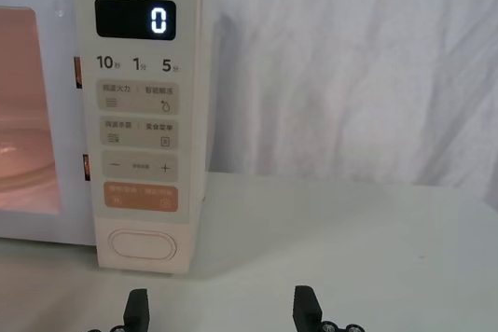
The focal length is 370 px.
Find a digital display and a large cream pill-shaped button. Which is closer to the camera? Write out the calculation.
Digital display: at (122, 18), depth: about 23.4 cm
Large cream pill-shaped button: at (145, 244), depth: about 30.8 cm
Compare the depths: 23.4 < 30.8
Closer: digital display
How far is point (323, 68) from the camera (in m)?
0.561
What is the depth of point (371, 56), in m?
0.546
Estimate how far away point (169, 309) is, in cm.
30.0
